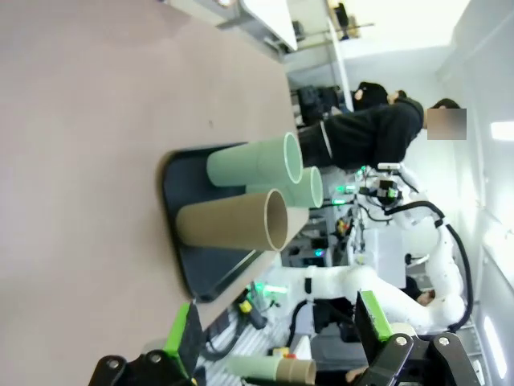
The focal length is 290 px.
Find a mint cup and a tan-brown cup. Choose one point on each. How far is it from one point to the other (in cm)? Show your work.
Mint cup: at (270, 161), depth ~ 46.8 cm
Tan-brown cup: at (246, 221), depth ~ 38.0 cm
Gap in the image plane ~ 9.5 cm
Depth gap = 46.8 - 38.0 = 8.8 cm
Total distance = sqrt(gap in the image plane**2 + depth gap**2) = sqrt(9.5**2 + 8.8**2) = 12.9 cm
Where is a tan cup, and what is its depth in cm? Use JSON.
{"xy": [291, 370], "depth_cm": 68.3}
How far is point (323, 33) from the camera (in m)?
3.490
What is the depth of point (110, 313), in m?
0.315
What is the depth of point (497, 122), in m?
2.418
